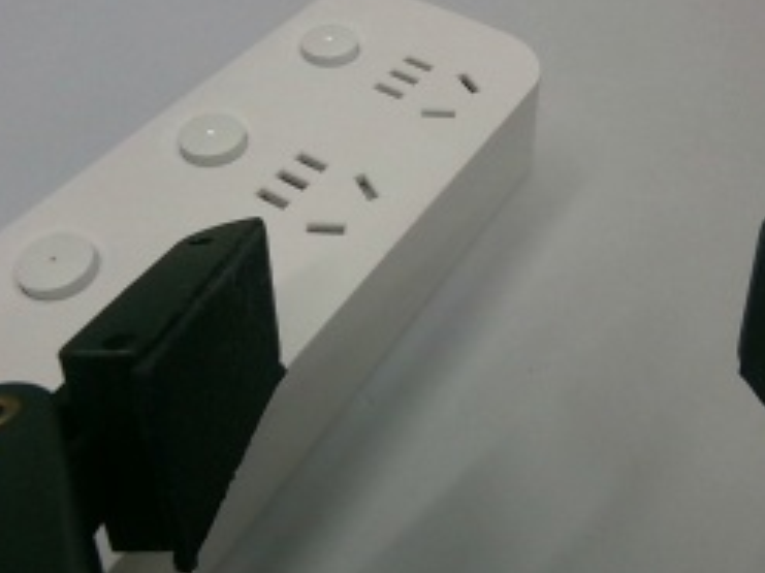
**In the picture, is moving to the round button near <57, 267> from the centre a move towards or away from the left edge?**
towards

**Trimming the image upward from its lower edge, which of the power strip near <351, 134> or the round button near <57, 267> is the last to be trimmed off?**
the power strip

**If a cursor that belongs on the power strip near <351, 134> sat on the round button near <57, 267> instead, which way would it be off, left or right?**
left

